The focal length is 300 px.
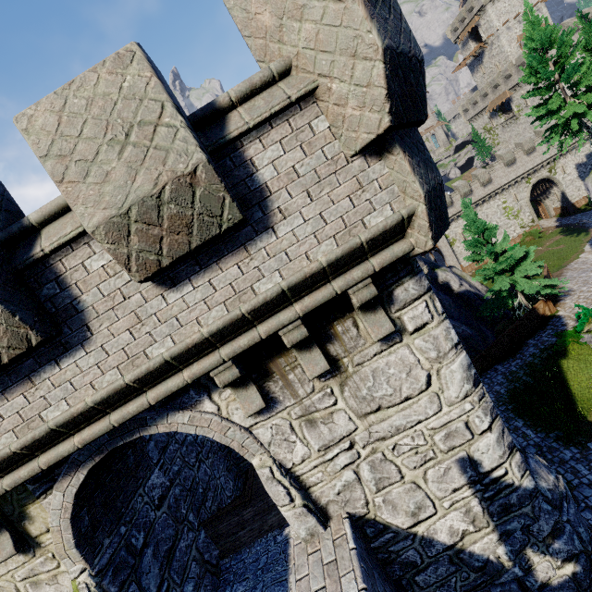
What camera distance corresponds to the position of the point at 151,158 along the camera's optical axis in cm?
277

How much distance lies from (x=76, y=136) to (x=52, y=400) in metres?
2.96

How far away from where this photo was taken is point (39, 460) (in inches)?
146

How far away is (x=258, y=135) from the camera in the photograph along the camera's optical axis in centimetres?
326

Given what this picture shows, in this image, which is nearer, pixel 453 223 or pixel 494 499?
pixel 494 499

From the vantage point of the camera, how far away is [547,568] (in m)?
4.53

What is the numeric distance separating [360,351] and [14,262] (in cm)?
424

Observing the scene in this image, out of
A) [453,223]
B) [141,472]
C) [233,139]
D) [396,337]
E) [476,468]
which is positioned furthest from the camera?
[453,223]

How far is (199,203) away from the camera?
2.96 m

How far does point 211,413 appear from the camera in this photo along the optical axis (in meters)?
4.11

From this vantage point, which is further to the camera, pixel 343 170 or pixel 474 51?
pixel 474 51

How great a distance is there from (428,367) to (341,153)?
10.1 feet

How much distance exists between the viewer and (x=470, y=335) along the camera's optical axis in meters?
24.3

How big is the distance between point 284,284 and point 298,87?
83.0 inches

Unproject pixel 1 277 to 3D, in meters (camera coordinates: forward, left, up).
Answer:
(3.08, 3.07, 0.20)

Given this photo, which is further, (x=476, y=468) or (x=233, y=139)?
(x=476, y=468)

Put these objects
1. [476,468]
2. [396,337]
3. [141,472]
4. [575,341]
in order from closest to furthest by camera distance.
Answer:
[396,337] < [476,468] < [141,472] < [575,341]

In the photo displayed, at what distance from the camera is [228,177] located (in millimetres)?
3301

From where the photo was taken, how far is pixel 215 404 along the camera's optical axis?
4113 mm

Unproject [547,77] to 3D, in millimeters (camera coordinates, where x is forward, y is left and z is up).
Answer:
(20922, -17751, 15463)

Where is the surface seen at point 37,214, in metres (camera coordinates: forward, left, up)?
(3.28, 2.86, 0.91)

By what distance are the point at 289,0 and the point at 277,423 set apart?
4.91 meters

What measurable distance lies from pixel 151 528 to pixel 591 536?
7683mm
